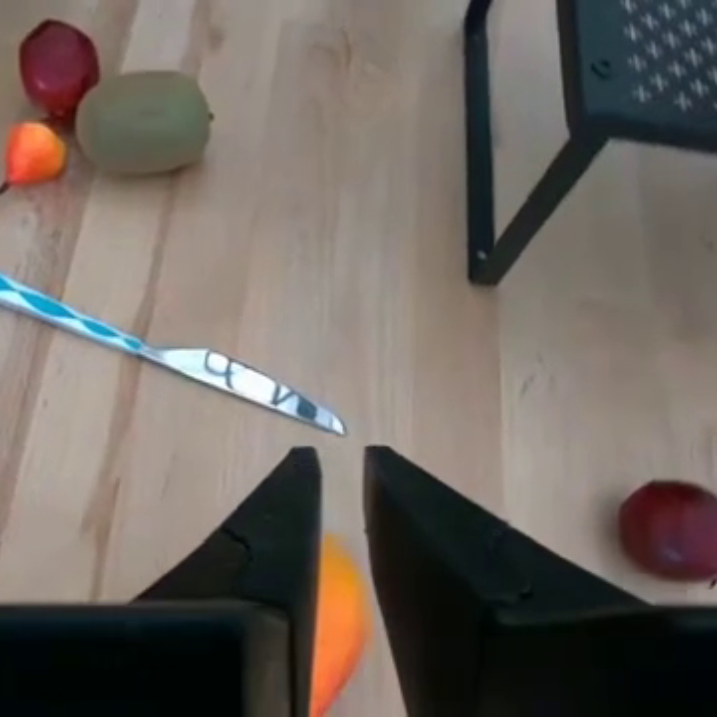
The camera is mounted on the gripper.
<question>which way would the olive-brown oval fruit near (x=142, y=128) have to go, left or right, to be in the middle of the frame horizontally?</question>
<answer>Right.</answer>
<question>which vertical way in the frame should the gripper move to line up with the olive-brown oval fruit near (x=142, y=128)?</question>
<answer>Up.</answer>
